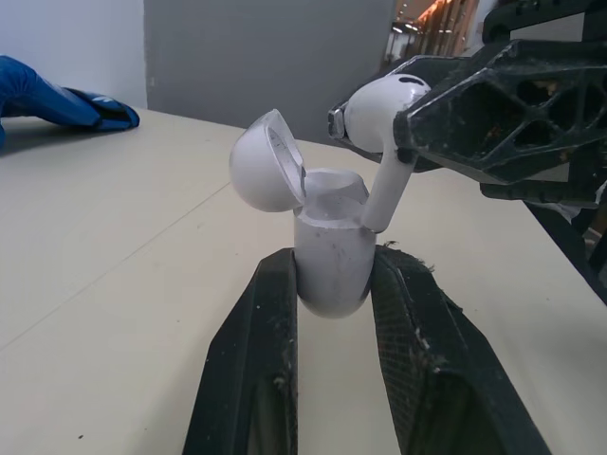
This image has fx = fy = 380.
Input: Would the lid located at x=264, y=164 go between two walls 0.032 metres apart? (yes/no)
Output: yes
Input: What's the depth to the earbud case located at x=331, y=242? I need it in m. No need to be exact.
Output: 0.08 metres
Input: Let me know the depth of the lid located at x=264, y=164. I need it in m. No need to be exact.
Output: 0.08 metres
